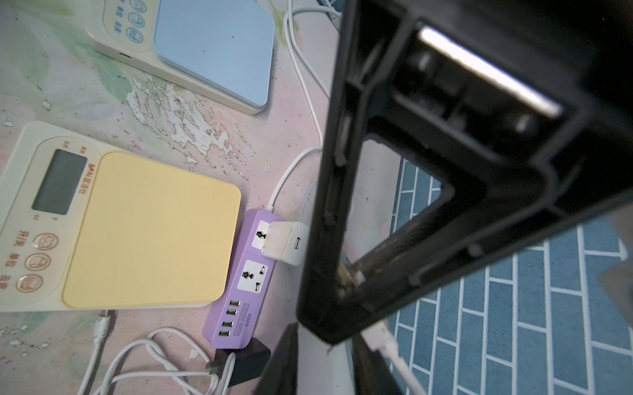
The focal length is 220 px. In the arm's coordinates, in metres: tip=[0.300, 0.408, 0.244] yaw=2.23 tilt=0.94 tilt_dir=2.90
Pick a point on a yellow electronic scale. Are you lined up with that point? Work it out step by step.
Yellow electronic scale: pixel (117, 226)
Spot straight below the gripper: (181, 264)
Offset right in the picture ≈ -0.051 m
Offset up in the picture ≈ 0.037 m
Picture right, in the arm's axes = (cos(yaw), sin(yaw)) = (cos(2.23), sin(2.23)) = (-0.612, 0.790)
Picture up, in the arm's axes = (-sin(yaw), cos(yaw)) = (-0.790, -0.612)
Move = offset right × picture right + offset up × picture up = -0.051 × (-0.612, 0.790) + 0.037 × (-0.790, -0.612) = (0.002, -0.063) m
Target = tip + move = (0.300, 0.408) + (0.002, -0.063) = (0.302, 0.345) m
Length of the move = √(0.002² + (-0.063)²) = 0.063 m
Lined up (within 0.02 m)? 0.063 ≥ 0.02, so no
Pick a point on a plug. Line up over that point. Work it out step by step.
Plug: pixel (284, 246)
Spot straight below the gripper: (181, 264)
Offset right in the picture ≈ 0.091 m
Offset up in the picture ≈ 0.015 m
Picture right, in the arm's axes = (cos(yaw), sin(yaw)) = (cos(2.23), sin(2.23)) = (-0.612, 0.790)
Picture up, in the arm's axes = (-sin(yaw), cos(yaw)) = (-0.790, -0.612)
Move = offset right × picture right + offset up × picture up = 0.091 × (-0.612, 0.790) + 0.015 × (-0.790, -0.612) = (-0.068, 0.063) m
Target = tip + move = (0.300, 0.408) + (-0.068, 0.063) = (0.232, 0.471) m
Length of the move = √((-0.068)² + 0.063²) = 0.093 m
Lined up to begin with (within 0.02 m)? 0.093 ≥ 0.02, so no
